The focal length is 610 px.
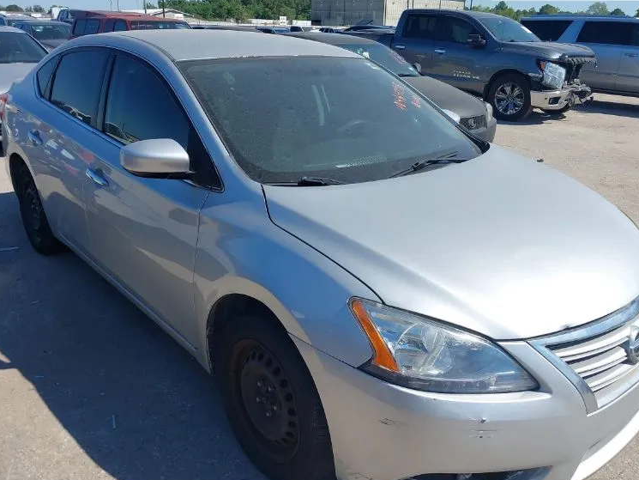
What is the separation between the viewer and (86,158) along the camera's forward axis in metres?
3.50

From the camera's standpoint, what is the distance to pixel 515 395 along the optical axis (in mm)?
1903

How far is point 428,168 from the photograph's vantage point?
295cm

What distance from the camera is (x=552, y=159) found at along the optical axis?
8.35 m

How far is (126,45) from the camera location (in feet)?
11.3

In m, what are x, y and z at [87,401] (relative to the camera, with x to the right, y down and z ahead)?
(-1.14, 0.79, 3.06)

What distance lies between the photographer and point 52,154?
13.0 ft

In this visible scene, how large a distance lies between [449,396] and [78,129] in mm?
2803

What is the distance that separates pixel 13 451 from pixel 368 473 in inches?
65.0

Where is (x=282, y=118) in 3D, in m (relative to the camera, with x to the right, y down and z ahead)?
(-0.18, -0.59, 2.95)

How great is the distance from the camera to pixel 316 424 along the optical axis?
2161 millimetres

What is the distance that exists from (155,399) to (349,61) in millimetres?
2168

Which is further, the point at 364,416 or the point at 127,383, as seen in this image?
the point at 127,383

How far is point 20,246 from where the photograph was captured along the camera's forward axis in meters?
4.90

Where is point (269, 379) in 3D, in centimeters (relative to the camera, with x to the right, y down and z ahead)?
(-19, 54, 237)

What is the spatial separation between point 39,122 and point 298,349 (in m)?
2.96

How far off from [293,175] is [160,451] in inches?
53.0

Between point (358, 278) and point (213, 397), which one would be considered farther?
point (213, 397)

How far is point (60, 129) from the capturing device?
12.7 feet

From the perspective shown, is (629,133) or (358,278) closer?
(358,278)

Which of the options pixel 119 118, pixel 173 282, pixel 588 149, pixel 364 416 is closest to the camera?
pixel 364 416

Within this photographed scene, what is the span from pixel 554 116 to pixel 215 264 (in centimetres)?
1136

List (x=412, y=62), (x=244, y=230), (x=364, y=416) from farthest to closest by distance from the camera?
(x=412, y=62) > (x=244, y=230) > (x=364, y=416)
